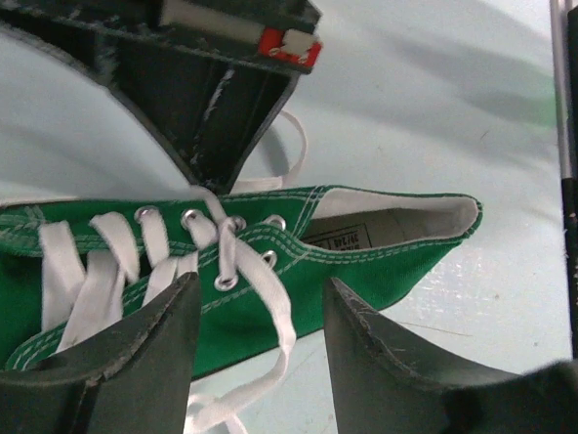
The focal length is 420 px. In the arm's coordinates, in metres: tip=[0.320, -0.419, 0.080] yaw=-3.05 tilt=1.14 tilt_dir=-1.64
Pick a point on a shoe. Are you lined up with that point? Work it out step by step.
Shoe: pixel (84, 264)
Where the gripper would land, going straight down: (241, 291)
Offset right in the image ≈ -0.059 m
Offset up in the image ≈ 0.008 m
Image right, in the arm's axes = (cos(yaw), sin(yaw)) = (cos(-3.05), sin(-3.05)) = (-0.996, -0.091)
Image up, in the arm's axes = (-sin(yaw), cos(yaw)) = (0.091, -0.996)
Move = offset right × image right + offset up × image up = -0.059 × (-0.996, -0.091) + 0.008 × (0.091, -0.996) = (0.059, -0.003) m
New position = tip + move = (0.320, -0.419) + (0.059, -0.003) = (0.379, -0.422) m
Length of the move = √(0.059² + (-0.003)²) = 0.059 m
Lined up (within 0.02 m)? 0.059 ≥ 0.02, so no
